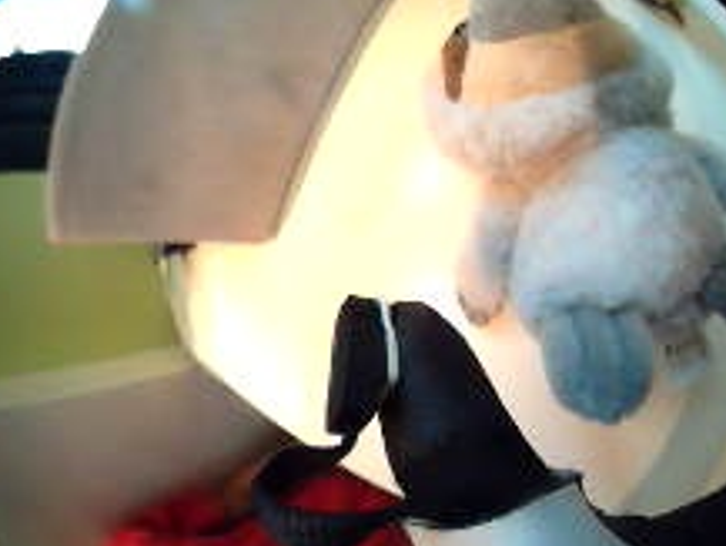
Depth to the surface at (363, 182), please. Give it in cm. 17.4 centimetres
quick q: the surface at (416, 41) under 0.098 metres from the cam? no
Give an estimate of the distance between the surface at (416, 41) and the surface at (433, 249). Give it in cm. 15.2 centimetres
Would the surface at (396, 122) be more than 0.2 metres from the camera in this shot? no
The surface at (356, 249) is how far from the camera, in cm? 18.0 centimetres
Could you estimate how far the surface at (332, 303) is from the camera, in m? 0.193 metres
